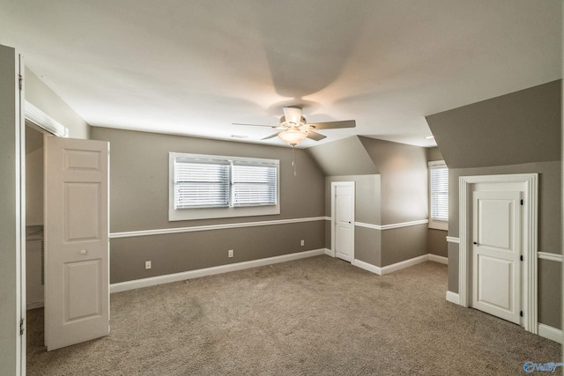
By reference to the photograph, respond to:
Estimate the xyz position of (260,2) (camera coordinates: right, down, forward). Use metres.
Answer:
(-0.11, -0.94, 1.18)

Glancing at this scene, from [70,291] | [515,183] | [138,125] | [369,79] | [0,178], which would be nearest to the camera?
[0,178]

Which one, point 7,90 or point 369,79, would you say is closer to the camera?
point 7,90

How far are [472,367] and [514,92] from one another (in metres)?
2.66

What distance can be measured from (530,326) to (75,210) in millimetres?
5303

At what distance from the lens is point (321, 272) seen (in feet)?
15.3

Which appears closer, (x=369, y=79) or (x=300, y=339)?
(x=369, y=79)

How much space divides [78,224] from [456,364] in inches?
159

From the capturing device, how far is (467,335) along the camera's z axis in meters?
2.67

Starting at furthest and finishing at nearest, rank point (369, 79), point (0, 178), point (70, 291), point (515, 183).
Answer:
1. point (515, 183)
2. point (70, 291)
3. point (369, 79)
4. point (0, 178)

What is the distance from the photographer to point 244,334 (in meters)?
2.69

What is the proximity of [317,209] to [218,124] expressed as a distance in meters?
3.36

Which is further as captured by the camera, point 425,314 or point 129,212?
point 129,212

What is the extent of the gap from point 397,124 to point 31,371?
4.94 meters

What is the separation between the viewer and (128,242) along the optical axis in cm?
384

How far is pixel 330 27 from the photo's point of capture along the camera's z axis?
1.36 m

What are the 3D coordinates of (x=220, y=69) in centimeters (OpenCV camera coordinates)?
(-49, -95, 186)

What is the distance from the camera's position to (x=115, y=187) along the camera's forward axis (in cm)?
378

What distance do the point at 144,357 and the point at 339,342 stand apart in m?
1.99

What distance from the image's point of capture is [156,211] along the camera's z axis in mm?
4047

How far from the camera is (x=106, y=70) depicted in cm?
191

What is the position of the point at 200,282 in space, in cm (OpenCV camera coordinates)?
(-144, 166, 412)

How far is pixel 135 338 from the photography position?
2.60 meters
